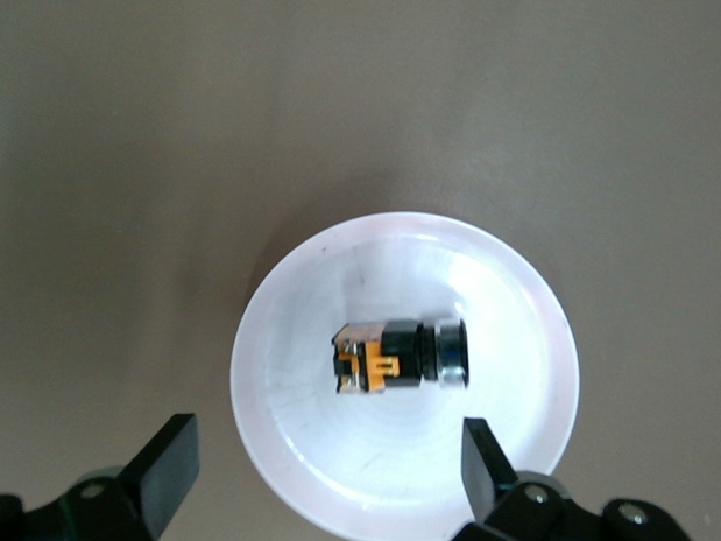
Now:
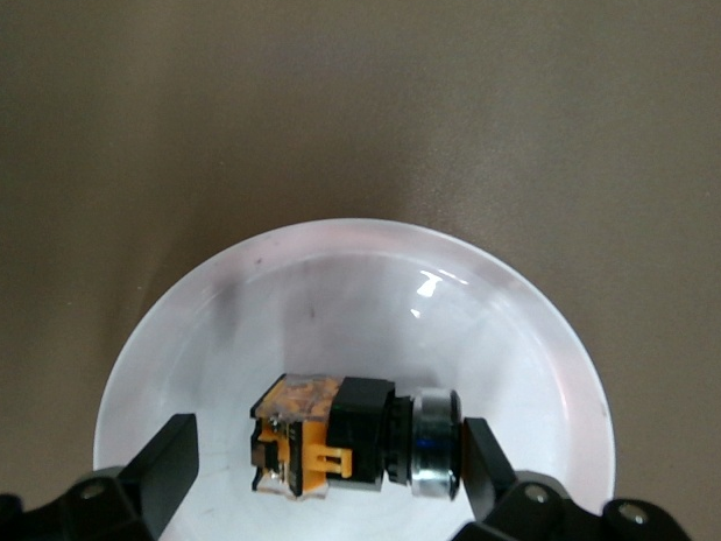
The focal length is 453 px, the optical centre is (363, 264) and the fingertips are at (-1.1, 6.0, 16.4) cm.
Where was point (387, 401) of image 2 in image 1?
[417, 330]
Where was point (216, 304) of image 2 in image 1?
[297, 282]
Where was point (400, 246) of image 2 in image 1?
[417, 228]
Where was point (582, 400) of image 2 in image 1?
[552, 321]
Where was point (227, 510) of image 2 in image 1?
[316, 424]
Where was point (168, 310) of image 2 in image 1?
[268, 288]
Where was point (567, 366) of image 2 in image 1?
[538, 298]
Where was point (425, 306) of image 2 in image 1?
[438, 266]
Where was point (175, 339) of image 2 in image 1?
[273, 307]
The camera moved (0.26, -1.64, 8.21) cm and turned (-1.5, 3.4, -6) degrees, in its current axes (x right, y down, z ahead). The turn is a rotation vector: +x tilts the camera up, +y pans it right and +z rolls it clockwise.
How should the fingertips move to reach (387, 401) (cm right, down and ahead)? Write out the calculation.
In image 1: (417, 330)
Lens distortion: small
Corrected for the turn = (417, 330) rotated by (1.5, -3.4, 6) degrees = (383, 321)
Disparity in y = 321 - 401 = -80 px
Pixels from centre = 321 - 264 = 57 px
Depth = (focal length · move down - pixels from centre · move ahead) / disparity = (453 · (-1.64) - 57 · 8.21) / (-80) = (-742.92 - 467.97) / (-80) = -1210.89 / (-80) = 15.1 cm
Right of the camera = (x - centre x) · depth / focal length = (387 - 363) · 15.1 / 453 = 0.8 cm
Down from the camera = (y - centre y) · depth / focal length = (401 - 264) · 15.1 / 453 = 4.6 cm
Offset = (right, down, depth) - fingertips = (0.8, 4.6, 15.1) - (-1.1, 6.0, 16.4) = (1.9, -1.4, -1.3) cm
Between the fingers? maybe
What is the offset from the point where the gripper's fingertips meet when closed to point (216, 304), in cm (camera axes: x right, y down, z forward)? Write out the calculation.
In image 1: (297, 282)
Lens distortion: small
Corrected for the turn = (297, 282) rotated by (1.5, -3.4, 6) degrees = (268, 262)
Disparity in x = 268 - 216 = 52 px
Pixels from centre = 268 - 363 = -95 px
Depth = (focal length · move right - pixels from centre · move ahead) / disparity = (453 · 0.26 - (-95) · 8.21) / 52 = (117.78 - (-779.95)) / 52 = 897.73 / 52 = 17.3 cm
Right of the camera = (x - centre x) · depth / focal length = (216 - 363) · 17.3 / 453 = -5.6 cm
Down from the camera = (y - centre y) · depth / focal length = (304 - 264) · 17.3 / 453 = 1.5 cm
Offset = (right, down, depth) - fingertips = (-5.6, 1.5, 17.3) - (-1.1, 6.0, 16.4) = (-4.5, -4.5, 0.9) cm
Between the fingers? no
